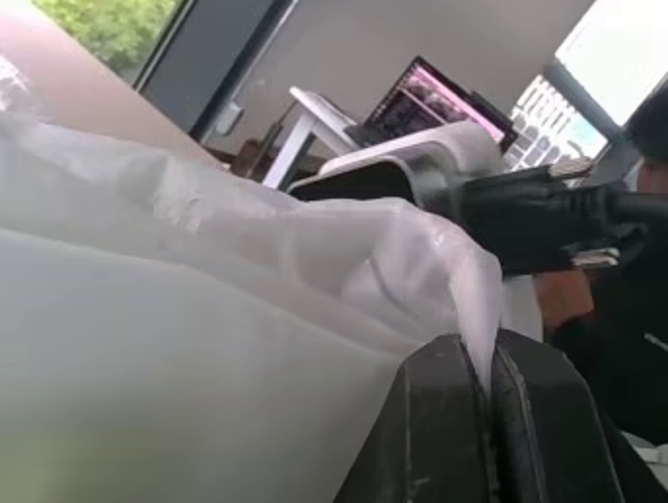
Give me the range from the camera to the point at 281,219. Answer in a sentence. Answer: The point at 281,219 lies at roughly 11.4cm from the camera.
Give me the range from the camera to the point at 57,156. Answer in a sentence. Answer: The point at 57,156 lies at roughly 9.9cm from the camera.
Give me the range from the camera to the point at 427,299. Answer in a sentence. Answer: The point at 427,299 lies at roughly 10.0cm from the camera.
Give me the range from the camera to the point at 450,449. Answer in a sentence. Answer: The point at 450,449 lies at roughly 6.8cm from the camera.
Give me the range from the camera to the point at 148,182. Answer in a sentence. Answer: The point at 148,182 lies at roughly 9.9cm from the camera.
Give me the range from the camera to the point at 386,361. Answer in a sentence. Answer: The point at 386,361 lies at roughly 10.1cm from the camera.
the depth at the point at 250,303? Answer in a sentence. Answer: The depth at the point at 250,303 is 9.7cm.
